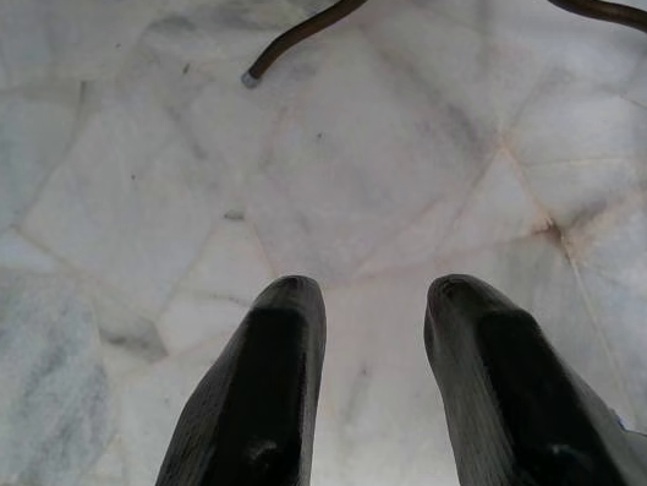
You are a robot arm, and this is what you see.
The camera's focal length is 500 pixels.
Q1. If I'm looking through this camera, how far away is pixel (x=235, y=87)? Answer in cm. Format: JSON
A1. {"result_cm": 85.3}

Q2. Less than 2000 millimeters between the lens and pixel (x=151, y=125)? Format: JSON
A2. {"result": true}

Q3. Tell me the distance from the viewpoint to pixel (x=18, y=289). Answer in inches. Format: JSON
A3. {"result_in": 34.0}

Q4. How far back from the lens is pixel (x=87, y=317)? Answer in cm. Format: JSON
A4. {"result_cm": 82.1}

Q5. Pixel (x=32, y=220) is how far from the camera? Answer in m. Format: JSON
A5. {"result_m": 0.883}

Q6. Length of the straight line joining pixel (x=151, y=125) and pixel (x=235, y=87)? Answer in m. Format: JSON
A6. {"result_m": 0.162}

